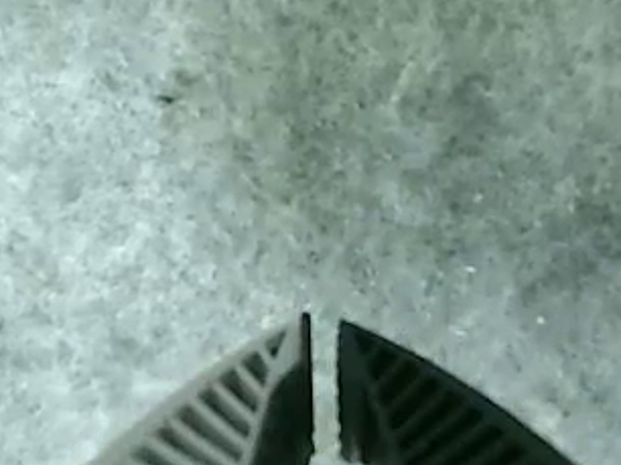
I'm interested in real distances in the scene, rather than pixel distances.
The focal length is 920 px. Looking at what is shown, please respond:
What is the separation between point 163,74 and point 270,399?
0.05 meters

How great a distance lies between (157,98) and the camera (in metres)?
0.13

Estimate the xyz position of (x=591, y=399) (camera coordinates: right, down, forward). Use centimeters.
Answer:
(3.9, 2.3, 12.5)

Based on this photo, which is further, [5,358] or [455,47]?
[5,358]

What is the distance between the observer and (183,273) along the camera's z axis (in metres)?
0.14

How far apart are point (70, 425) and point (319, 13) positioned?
0.07 meters

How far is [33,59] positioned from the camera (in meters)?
0.14

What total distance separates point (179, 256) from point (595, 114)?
0.204ft

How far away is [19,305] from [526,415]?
77 millimetres

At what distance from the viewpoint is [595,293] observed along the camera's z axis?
122mm

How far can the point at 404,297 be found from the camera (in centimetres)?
12.9

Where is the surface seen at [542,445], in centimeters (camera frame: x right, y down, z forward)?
(2.4, 2.2, 9.5)

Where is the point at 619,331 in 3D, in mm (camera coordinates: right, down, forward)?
(42, 14, 122)

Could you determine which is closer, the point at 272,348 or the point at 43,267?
the point at 272,348

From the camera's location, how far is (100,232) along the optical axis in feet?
0.46

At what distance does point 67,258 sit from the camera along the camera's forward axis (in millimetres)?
141

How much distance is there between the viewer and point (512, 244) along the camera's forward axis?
0.12 meters

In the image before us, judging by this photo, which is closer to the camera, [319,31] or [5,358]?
[319,31]

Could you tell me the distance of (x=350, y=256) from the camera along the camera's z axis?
0.424 ft
